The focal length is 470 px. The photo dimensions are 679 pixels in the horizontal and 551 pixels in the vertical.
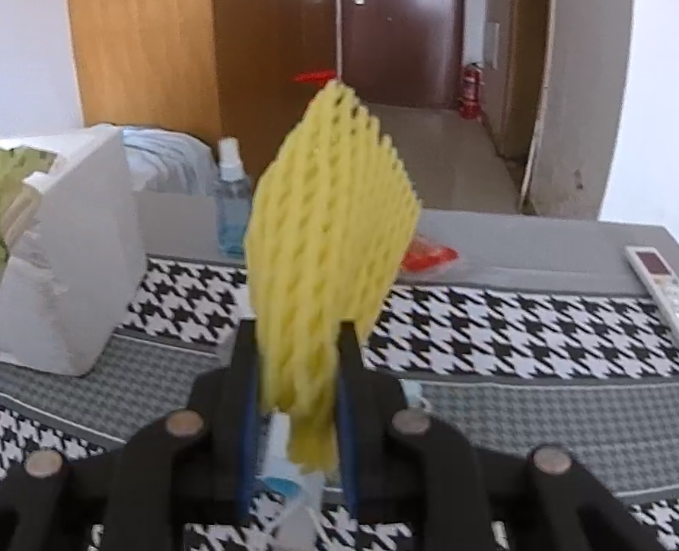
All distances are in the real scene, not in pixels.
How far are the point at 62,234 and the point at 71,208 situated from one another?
0.072 ft

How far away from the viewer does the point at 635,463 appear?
0.275 metres

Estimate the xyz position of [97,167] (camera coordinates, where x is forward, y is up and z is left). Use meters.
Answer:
(0.344, 0.086, 0.201)

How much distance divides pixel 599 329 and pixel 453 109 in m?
3.672

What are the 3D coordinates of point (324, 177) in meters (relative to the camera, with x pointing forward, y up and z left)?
(0.130, 0.028, 0.004)

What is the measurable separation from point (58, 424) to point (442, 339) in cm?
32.3

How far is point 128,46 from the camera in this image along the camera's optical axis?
133.8cm

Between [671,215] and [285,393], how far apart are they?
1.638m

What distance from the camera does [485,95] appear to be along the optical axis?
3.280 metres

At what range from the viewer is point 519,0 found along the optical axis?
2.205 meters

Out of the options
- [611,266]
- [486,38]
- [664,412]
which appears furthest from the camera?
[486,38]

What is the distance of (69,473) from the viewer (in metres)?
0.064

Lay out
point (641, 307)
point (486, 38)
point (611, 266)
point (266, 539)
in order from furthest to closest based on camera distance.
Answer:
point (486, 38) > point (611, 266) > point (641, 307) > point (266, 539)

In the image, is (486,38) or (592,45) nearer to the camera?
(592,45)

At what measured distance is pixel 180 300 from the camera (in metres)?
0.437

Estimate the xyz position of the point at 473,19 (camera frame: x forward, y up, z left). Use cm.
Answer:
(324.9, 201.9, -113.2)

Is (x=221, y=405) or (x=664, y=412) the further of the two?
(x=664, y=412)

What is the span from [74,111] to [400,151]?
6.511 ft

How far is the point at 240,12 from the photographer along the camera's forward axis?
145.5cm

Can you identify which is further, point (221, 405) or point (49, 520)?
point (221, 405)

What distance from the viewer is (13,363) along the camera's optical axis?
1.103ft

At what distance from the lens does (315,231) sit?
0.120 meters
